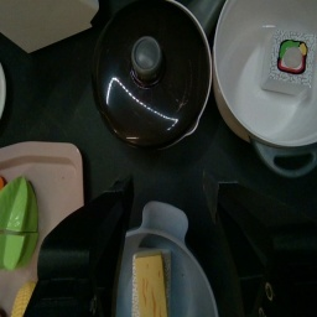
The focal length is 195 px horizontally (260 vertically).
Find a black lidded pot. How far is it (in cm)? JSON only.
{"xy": [151, 73], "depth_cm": 16.8}
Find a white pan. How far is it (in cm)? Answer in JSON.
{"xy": [243, 82], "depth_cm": 20.5}
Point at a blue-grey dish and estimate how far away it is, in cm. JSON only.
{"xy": [186, 278], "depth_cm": 19.8}
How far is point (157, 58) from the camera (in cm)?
16.5
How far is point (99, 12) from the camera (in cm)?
24.3
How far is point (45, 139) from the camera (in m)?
0.242
